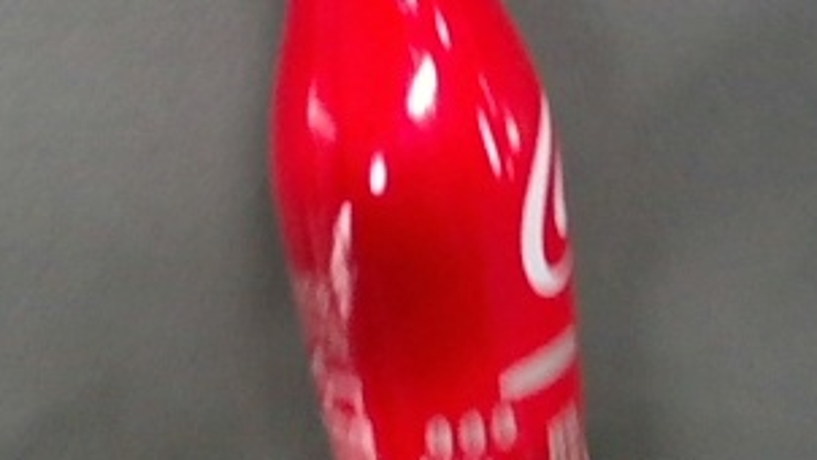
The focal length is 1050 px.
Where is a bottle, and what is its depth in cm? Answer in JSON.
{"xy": [415, 136], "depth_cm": 15.9}
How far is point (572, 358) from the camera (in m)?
0.178
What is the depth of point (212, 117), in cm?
20.6
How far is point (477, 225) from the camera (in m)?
0.161
